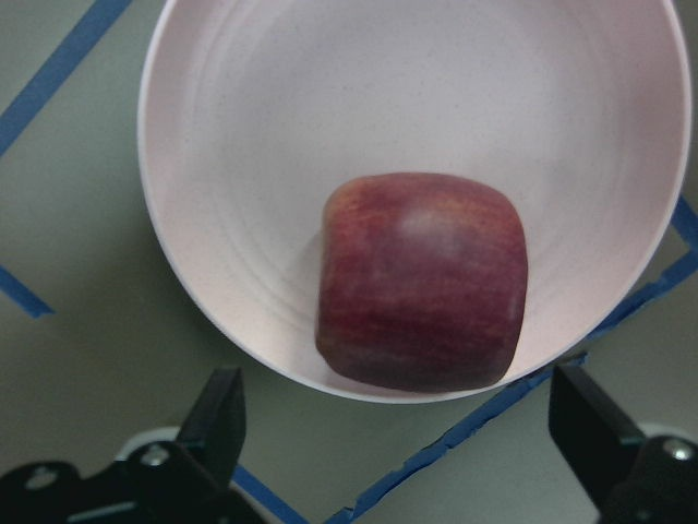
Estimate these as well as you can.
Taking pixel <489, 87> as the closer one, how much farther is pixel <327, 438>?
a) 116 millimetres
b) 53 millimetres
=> b
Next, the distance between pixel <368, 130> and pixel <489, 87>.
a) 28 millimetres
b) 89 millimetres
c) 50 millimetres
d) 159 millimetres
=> c
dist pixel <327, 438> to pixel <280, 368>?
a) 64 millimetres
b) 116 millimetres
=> a
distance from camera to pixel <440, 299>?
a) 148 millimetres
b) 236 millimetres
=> a
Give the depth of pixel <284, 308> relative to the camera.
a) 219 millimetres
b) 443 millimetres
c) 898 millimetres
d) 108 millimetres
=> a
